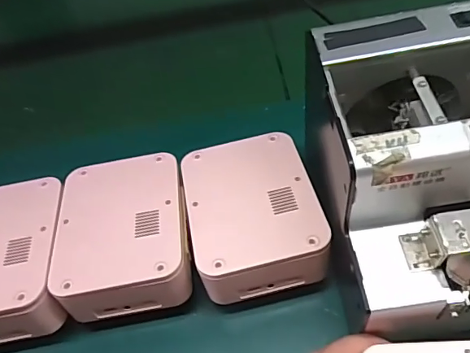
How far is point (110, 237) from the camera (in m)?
0.346
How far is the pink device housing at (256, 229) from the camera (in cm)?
36.0
